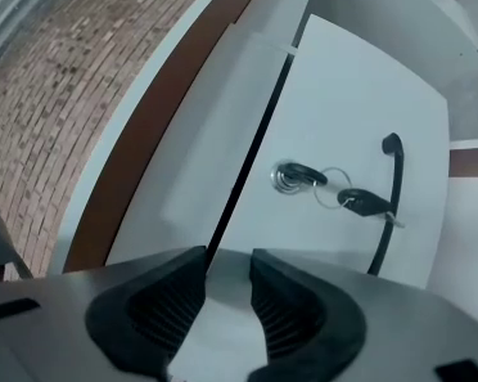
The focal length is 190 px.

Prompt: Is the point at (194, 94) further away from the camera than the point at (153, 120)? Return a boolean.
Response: true

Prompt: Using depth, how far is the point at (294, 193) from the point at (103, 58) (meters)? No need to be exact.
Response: around 1.06 meters

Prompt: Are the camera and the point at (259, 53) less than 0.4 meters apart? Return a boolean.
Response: true

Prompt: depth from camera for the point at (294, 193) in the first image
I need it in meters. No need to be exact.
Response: around 0.12 meters

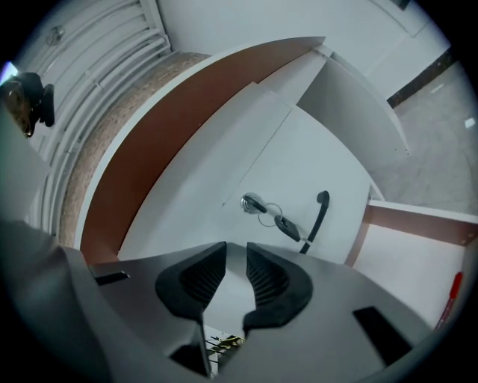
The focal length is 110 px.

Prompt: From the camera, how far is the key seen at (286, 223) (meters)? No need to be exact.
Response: around 0.11 meters

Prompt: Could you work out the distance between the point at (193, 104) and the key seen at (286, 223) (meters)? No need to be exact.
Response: around 0.15 meters

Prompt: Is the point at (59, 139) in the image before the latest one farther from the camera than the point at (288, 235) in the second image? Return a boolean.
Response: true

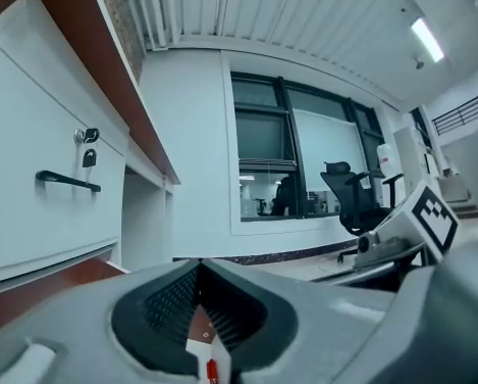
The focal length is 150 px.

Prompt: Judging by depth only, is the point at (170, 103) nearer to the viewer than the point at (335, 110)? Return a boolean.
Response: true

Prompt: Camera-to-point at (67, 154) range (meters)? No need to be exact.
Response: around 0.11 meters

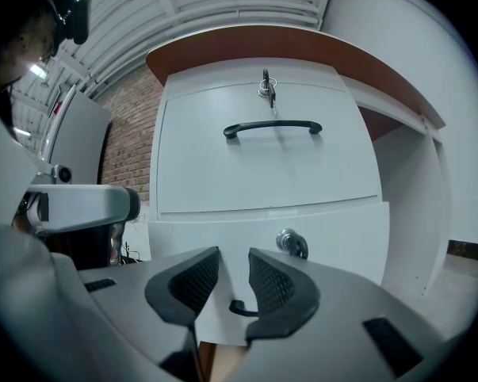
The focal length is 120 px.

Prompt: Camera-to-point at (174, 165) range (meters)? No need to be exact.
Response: around 0.14 meters

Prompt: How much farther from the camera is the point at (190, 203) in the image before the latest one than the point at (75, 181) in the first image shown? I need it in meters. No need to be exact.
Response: 0.72 meters

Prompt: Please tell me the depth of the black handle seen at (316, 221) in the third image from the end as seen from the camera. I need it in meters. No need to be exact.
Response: around 0.10 meters

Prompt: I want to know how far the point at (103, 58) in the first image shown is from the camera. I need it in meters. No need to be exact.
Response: around 0.66 meters

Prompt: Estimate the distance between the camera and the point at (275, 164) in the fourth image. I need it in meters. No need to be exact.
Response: around 0.13 meters

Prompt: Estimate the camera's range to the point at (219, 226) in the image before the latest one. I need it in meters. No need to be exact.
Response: around 1.41 meters

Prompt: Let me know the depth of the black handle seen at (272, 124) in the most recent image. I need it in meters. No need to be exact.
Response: around 0.11 meters

